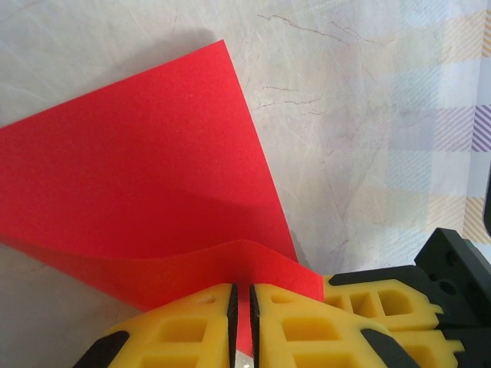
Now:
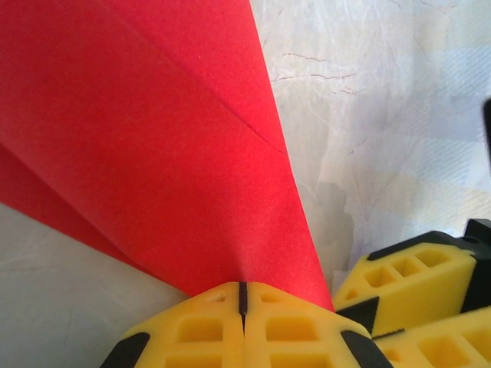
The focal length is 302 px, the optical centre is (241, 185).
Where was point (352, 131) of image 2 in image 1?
[321, 144]
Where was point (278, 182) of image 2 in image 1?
[267, 187]
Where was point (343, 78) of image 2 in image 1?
[310, 102]
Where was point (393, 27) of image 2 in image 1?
[345, 61]
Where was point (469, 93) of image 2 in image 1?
[416, 109]
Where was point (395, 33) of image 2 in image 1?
[347, 65]
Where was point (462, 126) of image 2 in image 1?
[414, 136]
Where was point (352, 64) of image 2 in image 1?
[316, 91]
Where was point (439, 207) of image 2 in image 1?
[404, 208]
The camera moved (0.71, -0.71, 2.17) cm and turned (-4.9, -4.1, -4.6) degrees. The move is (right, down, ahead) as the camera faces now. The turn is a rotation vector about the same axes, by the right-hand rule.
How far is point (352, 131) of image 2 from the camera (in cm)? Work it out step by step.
Same point in image 1: (321, 144)
Lens distortion: small
With the camera's turn undone = (321, 144) rotated by (4.9, 4.1, 4.6) degrees = (350, 124)
Shift in y = 124 − 131 = -7 px, too small to triangulate
Estimated depth ≈ 12.1 cm
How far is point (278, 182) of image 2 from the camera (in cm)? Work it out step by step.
Same point in image 1: (267, 187)
Lens distortion: small
With the camera's turn undone = (267, 187) rotated by (4.9, 4.1, 4.6) degrees = (290, 164)
Shift in y = 164 − 182 = -18 px
Pixels from centre = 164 − 185 = -21 px
Depth = (focal length × move down − pixels from centre × move ahead) ÷ shift = (302 × (-0.71) − (-21) × 2.17) ÷ (-18) = (-214.42 − (-45.57)) ÷ (-18) = -168.85 ÷ (-18) = 9.4 cm
